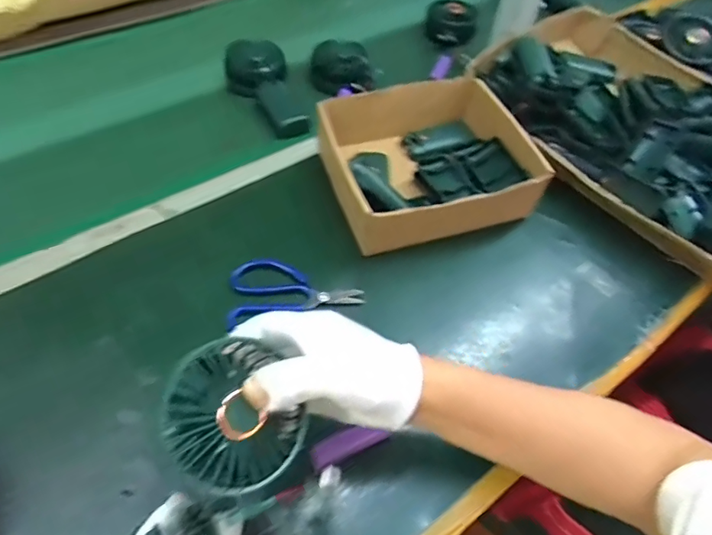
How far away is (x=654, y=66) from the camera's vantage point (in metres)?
0.705

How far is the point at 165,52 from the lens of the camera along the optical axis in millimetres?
631

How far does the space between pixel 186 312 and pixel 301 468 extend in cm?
20.2

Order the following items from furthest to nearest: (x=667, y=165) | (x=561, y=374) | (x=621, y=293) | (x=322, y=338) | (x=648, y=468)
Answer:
(x=667, y=165)
(x=621, y=293)
(x=561, y=374)
(x=648, y=468)
(x=322, y=338)

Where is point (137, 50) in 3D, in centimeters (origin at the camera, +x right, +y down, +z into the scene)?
(-28.4, -28.2, 62.9)

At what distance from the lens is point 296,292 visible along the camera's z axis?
47.4 cm

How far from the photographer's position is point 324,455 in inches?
15.16

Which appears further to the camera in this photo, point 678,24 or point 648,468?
point 678,24

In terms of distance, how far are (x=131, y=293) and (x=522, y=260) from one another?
402mm

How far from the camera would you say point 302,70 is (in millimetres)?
689

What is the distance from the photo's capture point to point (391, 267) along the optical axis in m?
0.544

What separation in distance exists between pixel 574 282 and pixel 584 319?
4.0 centimetres

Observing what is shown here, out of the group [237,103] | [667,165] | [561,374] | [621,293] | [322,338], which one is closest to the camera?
[322,338]

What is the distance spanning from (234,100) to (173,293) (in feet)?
0.986

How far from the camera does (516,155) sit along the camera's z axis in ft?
1.814

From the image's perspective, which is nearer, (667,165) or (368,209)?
(368,209)

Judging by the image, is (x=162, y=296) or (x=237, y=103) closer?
(x=162, y=296)

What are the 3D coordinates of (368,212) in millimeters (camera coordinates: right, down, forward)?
(12, -52, 460)

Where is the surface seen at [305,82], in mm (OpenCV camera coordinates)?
(-71, -263, 689)

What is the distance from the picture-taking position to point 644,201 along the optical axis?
0.563m

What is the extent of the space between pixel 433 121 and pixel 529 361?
1.044 ft

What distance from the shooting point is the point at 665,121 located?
22.96 inches
